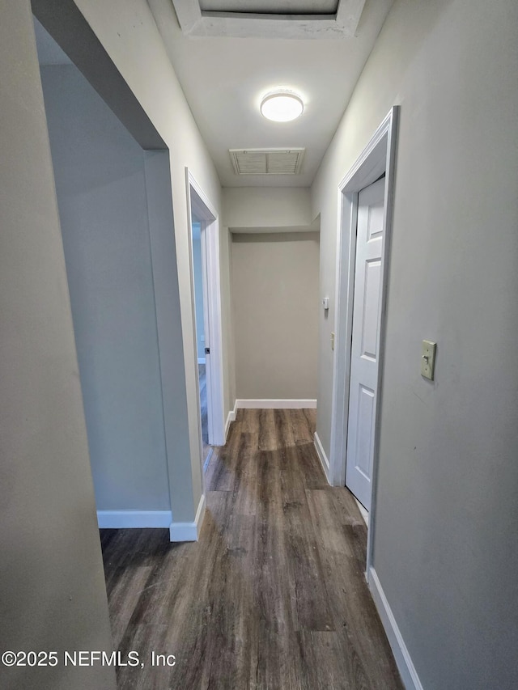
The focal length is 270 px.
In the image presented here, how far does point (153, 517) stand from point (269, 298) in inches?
96.8

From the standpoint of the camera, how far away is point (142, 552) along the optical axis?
1.59 m

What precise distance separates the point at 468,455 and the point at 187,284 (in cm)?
144

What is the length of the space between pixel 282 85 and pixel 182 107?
543mm

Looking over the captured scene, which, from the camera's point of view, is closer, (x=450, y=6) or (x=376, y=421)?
(x=450, y=6)

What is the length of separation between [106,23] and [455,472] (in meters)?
1.61

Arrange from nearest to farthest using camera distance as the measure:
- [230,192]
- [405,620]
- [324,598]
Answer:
[405,620] < [324,598] < [230,192]

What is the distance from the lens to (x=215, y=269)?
248cm

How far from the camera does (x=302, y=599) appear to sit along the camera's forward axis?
4.32 ft

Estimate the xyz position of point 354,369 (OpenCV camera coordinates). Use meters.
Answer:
(0.66, 0.17, 1.90)

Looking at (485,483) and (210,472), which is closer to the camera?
(485,483)

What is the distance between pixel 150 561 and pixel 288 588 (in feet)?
2.54

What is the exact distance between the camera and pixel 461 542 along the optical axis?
73 cm

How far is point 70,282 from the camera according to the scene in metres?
1.47

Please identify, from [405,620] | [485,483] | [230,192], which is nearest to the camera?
[485,483]

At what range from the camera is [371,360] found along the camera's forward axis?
1687 millimetres

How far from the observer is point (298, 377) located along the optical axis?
3.52 metres

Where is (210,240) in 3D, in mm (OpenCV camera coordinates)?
(-423, -917, 2410)

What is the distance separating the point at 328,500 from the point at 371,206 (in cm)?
198

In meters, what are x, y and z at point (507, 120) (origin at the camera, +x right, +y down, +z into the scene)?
(0.53, -0.47, 0.58)

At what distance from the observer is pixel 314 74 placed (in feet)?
4.46

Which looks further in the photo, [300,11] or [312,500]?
[312,500]

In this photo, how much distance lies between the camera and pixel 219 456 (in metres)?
2.55
